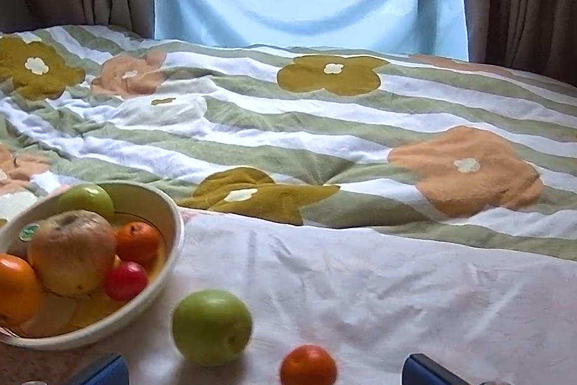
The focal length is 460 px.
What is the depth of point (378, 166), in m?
0.797
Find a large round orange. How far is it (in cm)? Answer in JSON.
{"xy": [5, 289], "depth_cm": 29.8}
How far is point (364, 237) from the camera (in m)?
0.405
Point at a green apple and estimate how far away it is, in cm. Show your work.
Pixel: (211, 323)
Edges: (171, 328), (252, 328)
Size in the image = 252 - 171 = 81 px
Physical size ≈ 5.3 cm
Distance = focal length · physical size / size in the image = 460 · 5.3 / 81 = 30.1 cm
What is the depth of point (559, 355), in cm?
27.6
